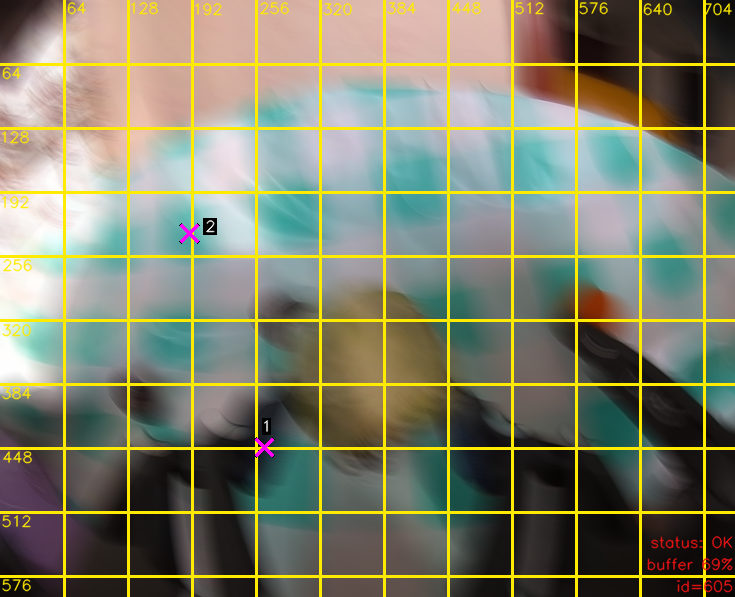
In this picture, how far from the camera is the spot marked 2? 22.8 cm.
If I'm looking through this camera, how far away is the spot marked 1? 7.3 cm.
